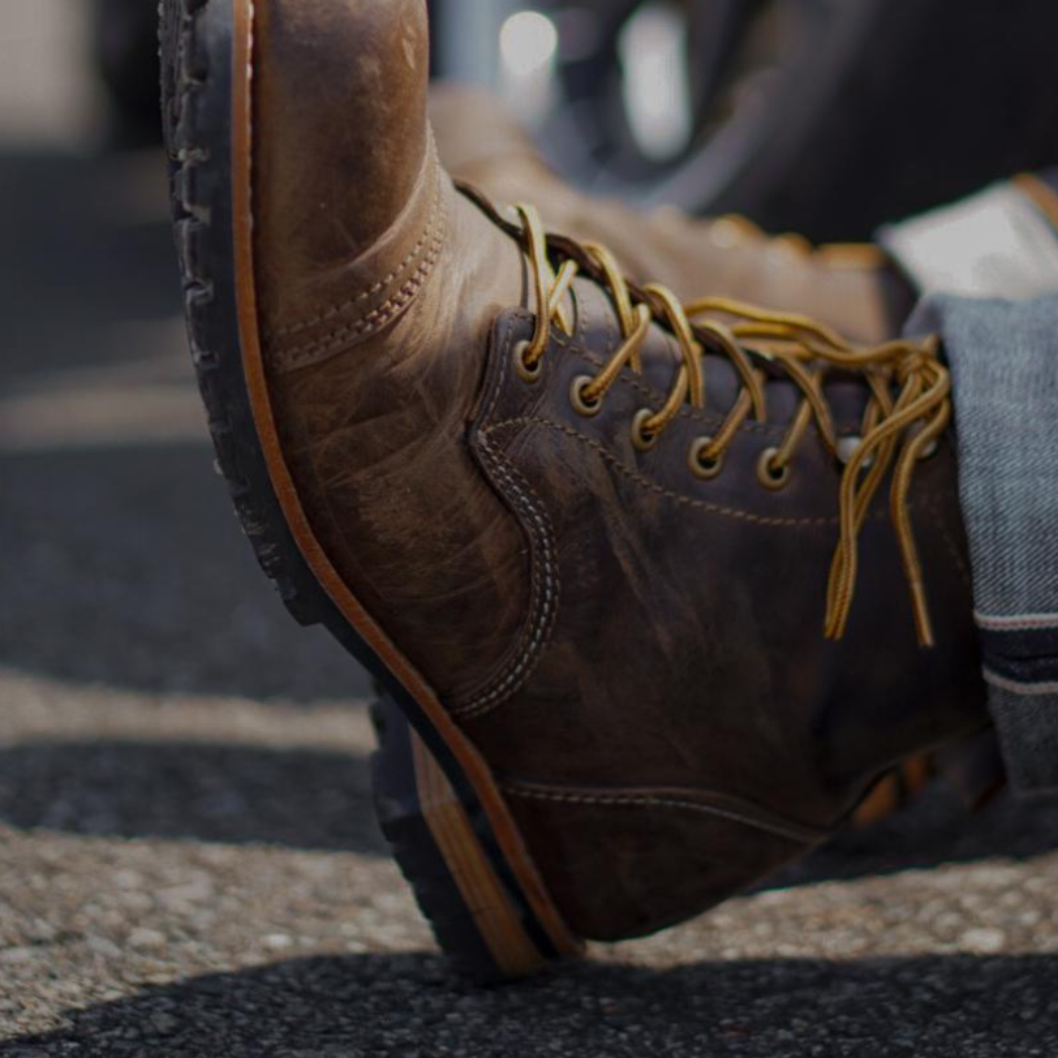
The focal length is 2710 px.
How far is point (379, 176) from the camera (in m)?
0.717
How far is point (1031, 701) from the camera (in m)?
0.759
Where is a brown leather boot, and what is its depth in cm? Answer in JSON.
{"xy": [542, 477], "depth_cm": 75.1}
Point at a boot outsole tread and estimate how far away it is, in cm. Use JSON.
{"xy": [245, 450], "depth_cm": 71.5}
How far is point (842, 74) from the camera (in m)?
1.186
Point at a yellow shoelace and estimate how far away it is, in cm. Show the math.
Pixel: (756, 361)
Edges: (460, 184), (907, 480)
Size in the image = √((907 − 460)² + (480 − 184)²) = 536 px
Real size ≈ 15.6 cm
Distance = focal length × real size / size in the image = 2710 × 15.6 / 536 = 78.9 cm
